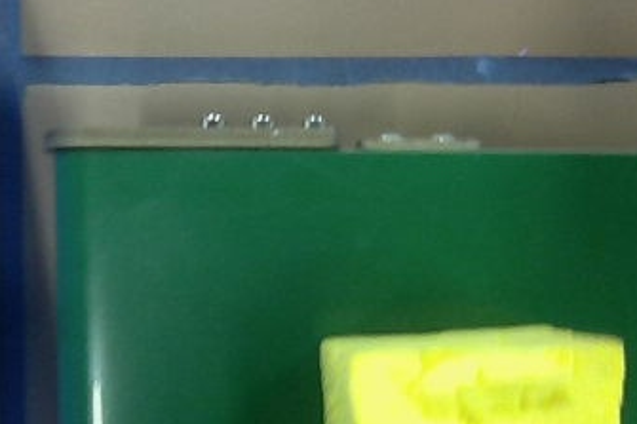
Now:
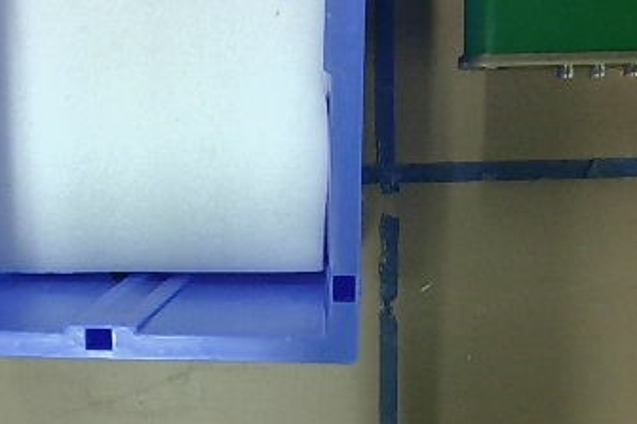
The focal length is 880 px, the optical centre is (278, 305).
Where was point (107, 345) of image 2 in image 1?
out of view
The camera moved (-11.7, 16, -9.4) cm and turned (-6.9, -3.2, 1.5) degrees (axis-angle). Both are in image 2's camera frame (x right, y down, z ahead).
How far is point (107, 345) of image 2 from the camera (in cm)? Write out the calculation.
Match in image 1: out of view, so can't triangulate
Depth: about 34.4 cm
